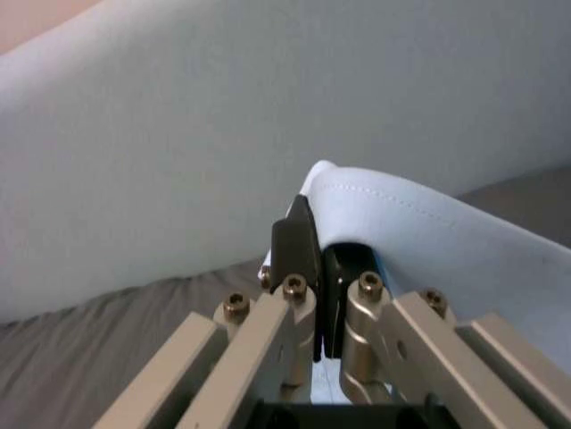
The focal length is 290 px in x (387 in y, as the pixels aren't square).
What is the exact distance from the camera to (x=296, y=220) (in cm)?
12.6

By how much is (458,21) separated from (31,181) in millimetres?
715

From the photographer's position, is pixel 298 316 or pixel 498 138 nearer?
pixel 298 316

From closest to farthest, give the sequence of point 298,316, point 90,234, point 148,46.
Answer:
point 298,316
point 148,46
point 90,234

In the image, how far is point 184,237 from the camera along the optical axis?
1.900 feet

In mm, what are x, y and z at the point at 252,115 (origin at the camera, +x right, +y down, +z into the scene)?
(-48, -116, 448)

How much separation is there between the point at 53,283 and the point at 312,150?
25.42 inches

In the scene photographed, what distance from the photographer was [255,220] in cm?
54.9

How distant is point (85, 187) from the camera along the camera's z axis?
52.5cm

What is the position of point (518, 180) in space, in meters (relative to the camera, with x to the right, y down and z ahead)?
(0.390, -0.044, 0.475)

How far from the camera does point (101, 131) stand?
0.470m

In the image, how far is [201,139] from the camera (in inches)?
18.57

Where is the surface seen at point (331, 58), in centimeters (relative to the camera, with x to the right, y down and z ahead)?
(6.7, -16.4, 40.1)

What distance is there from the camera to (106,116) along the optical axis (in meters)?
0.458

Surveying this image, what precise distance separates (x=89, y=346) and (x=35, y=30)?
42.3 cm

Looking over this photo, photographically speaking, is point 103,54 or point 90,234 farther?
point 90,234

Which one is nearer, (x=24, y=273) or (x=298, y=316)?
(x=298, y=316)

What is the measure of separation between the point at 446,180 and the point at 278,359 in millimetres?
499

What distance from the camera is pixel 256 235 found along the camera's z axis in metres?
0.569

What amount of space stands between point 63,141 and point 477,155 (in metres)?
0.683

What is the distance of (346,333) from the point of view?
3.93 inches

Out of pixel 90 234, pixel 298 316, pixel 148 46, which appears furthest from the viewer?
pixel 90 234

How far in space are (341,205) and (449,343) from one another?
58mm
